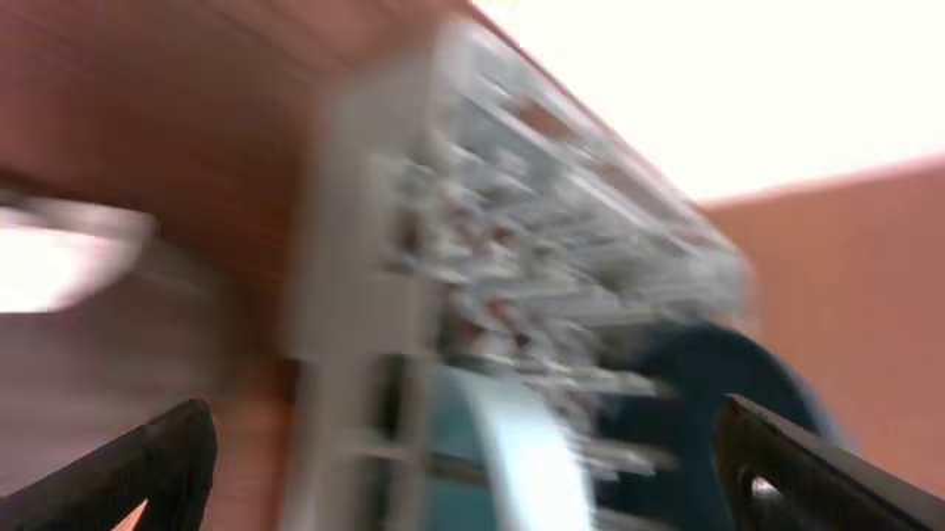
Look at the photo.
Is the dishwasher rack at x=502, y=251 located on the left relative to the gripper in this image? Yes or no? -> no
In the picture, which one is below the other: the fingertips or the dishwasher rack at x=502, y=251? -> the fingertips
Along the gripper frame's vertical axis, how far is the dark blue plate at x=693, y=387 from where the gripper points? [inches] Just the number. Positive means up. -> -6.4
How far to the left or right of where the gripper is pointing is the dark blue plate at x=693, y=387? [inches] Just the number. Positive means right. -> +6.6
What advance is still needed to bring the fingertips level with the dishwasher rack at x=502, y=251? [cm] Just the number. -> 26.1
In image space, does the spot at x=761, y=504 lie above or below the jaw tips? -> below
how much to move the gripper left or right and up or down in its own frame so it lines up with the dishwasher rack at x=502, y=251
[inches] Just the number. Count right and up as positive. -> (+1.0, -2.8)
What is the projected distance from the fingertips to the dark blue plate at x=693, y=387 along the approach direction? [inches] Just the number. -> 8.6
